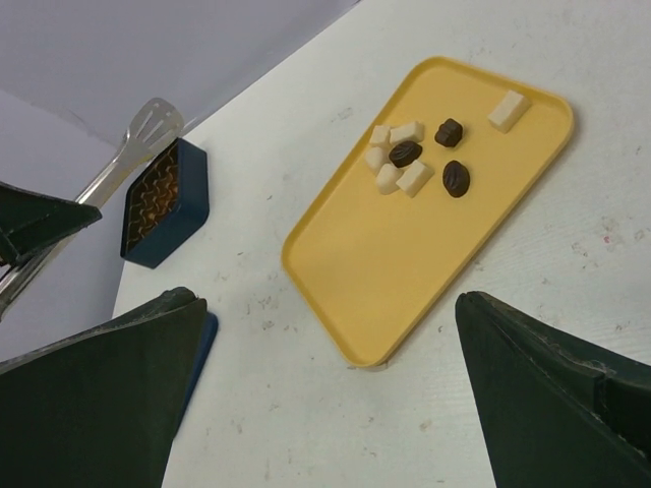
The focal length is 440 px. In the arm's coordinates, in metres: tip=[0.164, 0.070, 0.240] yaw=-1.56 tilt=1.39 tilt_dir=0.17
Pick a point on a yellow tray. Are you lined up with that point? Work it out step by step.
Yellow tray: at (379, 249)
Where the gripper would land if lowered straight down: (549, 381)
Error right in the image: about -0.142 m
Error up in the image: about 0.149 m
Image right, in the arm's axes = (cos(yaw), sin(yaw)) = (cos(-1.56), sin(-1.56)) = (0.011, -1.000)
Image up, in the arm's axes = (-sin(yaw), cos(yaw)) = (1.000, 0.011)
Move = error right * image right + error up * image up = -0.142 * (0.011, -1.000) + 0.149 * (1.000, 0.011) = (0.147, 0.144) m
Goal = tip + move = (0.164, 0.070) + (0.147, 0.144) = (0.311, 0.214) m
Distance to move = sqrt(0.147^2 + 0.144^2) = 0.206 m
Lined up (within 0.02 m)? 0.206 >= 0.02, so no
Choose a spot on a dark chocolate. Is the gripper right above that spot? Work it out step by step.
Dark chocolate: at (455, 175)
Where the gripper would land if lowered straight down: (549, 381)
Error right in the image: about -0.044 m
Error up in the image: about 0.190 m
Image right, in the arm's axes = (cos(yaw), sin(yaw)) = (cos(-1.56), sin(-1.56)) = (0.011, -1.000)
Image up, in the arm's axes = (-sin(yaw), cos(yaw)) = (1.000, 0.011)
Move = error right * image right + error up * image up = -0.044 * (0.011, -1.000) + 0.190 * (1.000, 0.011) = (0.190, 0.046) m
Goal = tip + move = (0.164, 0.070) + (0.190, 0.046) = (0.354, 0.116) m
Distance to move = sqrt(0.190^2 + 0.046^2) = 0.195 m
Lined up (within 0.02 m)? 0.195 >= 0.02, so no
